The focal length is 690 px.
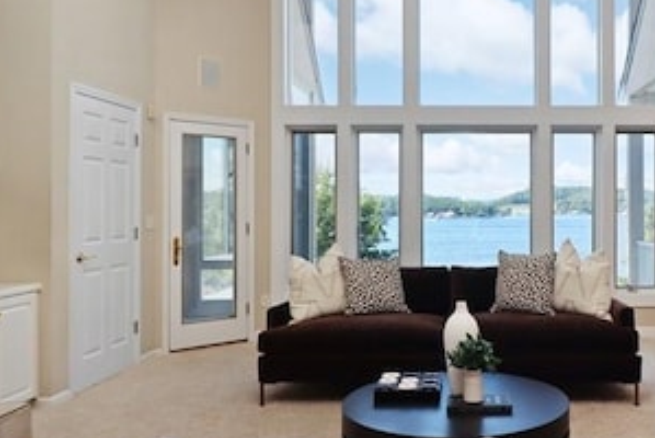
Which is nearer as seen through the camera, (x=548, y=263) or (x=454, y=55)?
(x=548, y=263)

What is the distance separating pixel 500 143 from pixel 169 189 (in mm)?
3140

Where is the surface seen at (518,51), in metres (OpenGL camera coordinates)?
(1.91, 1.69, -6.68)

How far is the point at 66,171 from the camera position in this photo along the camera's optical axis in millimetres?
5192

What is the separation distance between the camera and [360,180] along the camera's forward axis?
22.9ft

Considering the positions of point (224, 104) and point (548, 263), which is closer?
point (548, 263)

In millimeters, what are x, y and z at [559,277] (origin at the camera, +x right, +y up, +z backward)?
(1694, -425, -4829)

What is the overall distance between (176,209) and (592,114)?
4.01 m

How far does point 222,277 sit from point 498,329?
320 centimetres

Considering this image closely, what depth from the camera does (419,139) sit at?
22.3ft

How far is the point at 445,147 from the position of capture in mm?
6833

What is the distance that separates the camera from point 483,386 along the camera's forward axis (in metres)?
3.35

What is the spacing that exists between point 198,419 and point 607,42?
16.3 ft

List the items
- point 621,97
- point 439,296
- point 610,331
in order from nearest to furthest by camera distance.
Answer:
point 610,331 → point 439,296 → point 621,97

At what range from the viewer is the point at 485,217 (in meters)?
6.80

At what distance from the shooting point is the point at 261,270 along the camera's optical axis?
22.9 feet

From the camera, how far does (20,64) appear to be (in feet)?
16.6

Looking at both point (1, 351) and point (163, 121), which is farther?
point (163, 121)

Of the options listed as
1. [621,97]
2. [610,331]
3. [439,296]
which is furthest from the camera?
[621,97]

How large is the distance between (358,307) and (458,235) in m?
2.15

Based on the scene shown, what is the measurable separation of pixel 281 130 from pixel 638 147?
3.55 meters

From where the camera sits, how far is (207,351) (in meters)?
6.55

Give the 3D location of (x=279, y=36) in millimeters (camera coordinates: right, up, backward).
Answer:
(-421, 1778, -6901)
